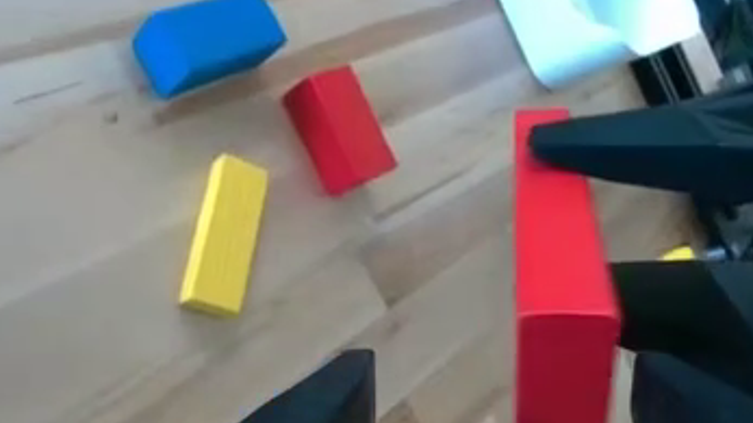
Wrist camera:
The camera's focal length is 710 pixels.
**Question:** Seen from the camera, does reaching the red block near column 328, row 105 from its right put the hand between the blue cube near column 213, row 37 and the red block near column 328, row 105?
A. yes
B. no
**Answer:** B. no

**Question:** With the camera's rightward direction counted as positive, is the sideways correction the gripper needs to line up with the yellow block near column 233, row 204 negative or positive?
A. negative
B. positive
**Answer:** A. negative

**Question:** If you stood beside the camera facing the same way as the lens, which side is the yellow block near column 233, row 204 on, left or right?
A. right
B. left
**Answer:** B. left

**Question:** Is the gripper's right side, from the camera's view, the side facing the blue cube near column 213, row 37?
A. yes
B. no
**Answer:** B. no

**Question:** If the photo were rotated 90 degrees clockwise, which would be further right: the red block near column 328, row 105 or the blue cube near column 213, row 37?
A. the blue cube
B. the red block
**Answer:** A. the blue cube

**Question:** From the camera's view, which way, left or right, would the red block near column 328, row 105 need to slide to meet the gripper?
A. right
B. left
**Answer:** A. right

